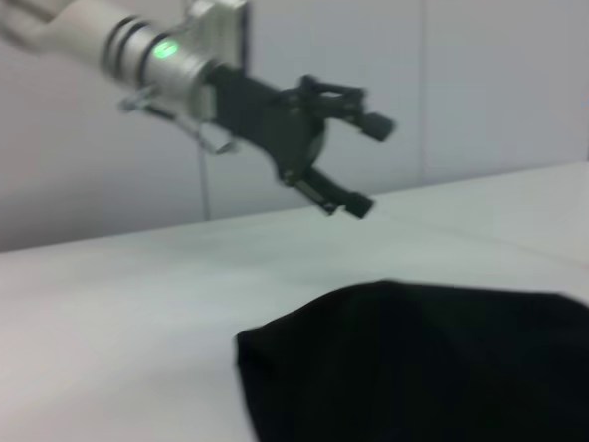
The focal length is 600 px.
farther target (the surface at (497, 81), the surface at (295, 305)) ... surface at (497, 81)
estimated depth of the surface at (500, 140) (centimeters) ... 107.8
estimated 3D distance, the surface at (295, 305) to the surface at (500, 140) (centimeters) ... 71.9
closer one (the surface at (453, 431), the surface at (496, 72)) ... surface at (453, 431)
